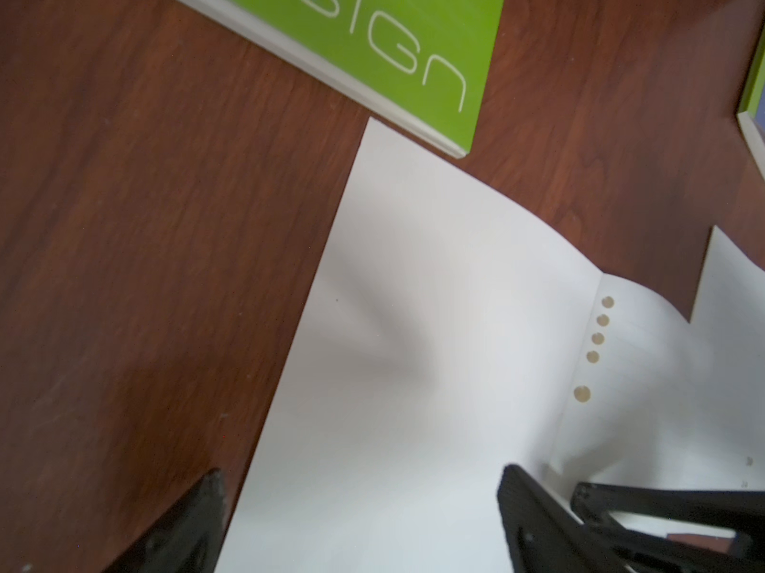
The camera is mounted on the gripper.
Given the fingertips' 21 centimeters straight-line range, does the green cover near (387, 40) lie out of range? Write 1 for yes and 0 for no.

0

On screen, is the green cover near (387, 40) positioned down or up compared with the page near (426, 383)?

up

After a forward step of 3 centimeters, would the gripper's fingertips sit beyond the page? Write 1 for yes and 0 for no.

0

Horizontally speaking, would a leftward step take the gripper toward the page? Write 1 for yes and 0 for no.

0

